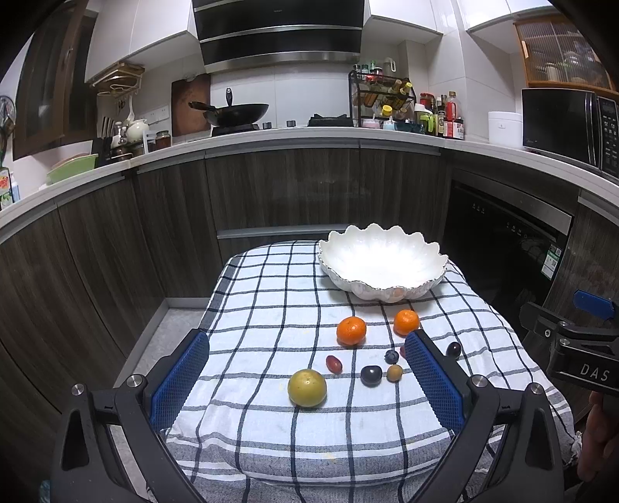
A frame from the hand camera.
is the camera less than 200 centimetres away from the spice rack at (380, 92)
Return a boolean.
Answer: true
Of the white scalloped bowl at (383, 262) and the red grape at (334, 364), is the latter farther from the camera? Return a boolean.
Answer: false
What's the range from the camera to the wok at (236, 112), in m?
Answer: The camera is 0.859 metres from the wok at (236, 112).
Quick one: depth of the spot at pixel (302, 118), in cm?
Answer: About 120.4 centimetres from the camera.
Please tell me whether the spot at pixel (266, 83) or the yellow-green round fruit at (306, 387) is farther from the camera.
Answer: The spot at pixel (266, 83), it's more distant.
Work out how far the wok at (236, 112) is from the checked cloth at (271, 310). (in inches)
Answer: Estimated: 35.4 inches.
